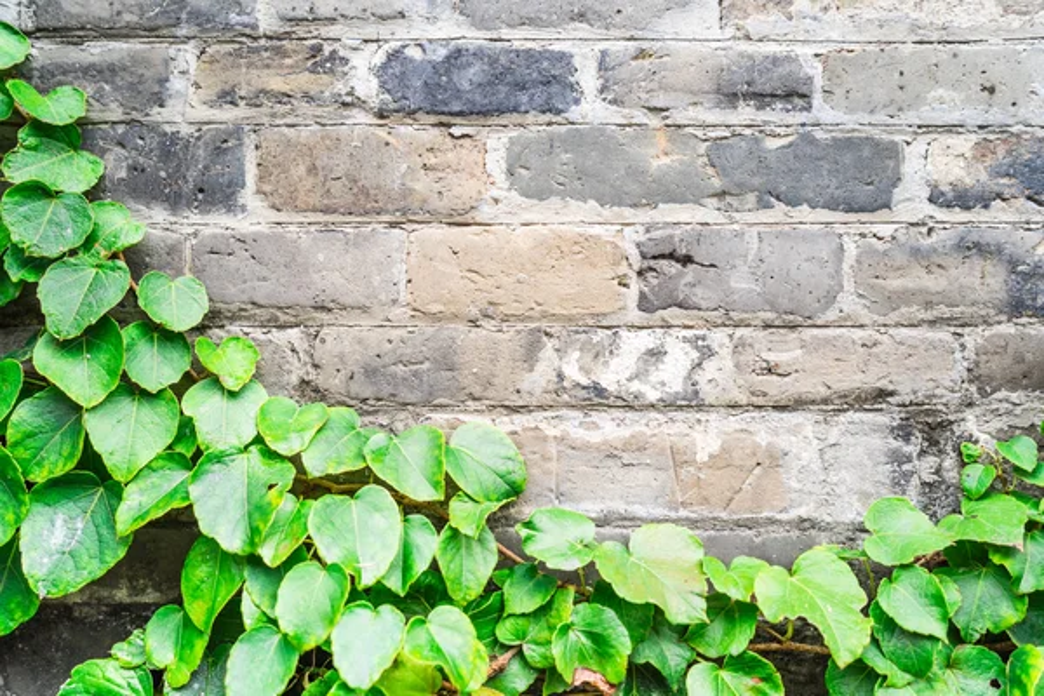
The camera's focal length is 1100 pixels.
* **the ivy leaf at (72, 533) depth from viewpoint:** 955mm.
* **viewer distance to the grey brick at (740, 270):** 997mm.
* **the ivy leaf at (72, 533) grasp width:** 91mm.
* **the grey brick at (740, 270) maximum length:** 183mm.
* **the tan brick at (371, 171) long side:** 205mm.
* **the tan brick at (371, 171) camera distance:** 997mm.
